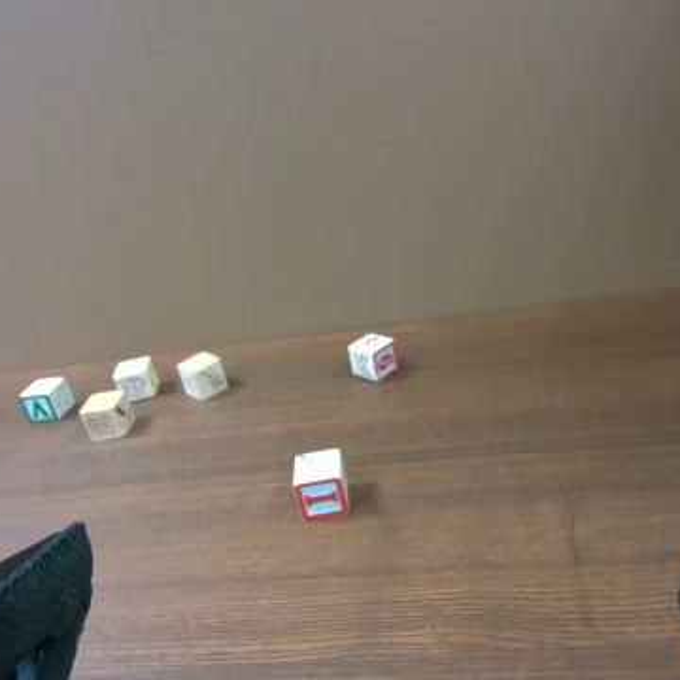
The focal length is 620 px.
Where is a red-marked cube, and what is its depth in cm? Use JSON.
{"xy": [320, 471], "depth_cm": 38.4}
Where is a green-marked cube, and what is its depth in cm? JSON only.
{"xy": [46, 399], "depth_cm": 55.0}
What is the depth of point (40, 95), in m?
0.554
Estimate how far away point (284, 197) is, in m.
0.590
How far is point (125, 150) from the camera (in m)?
0.574
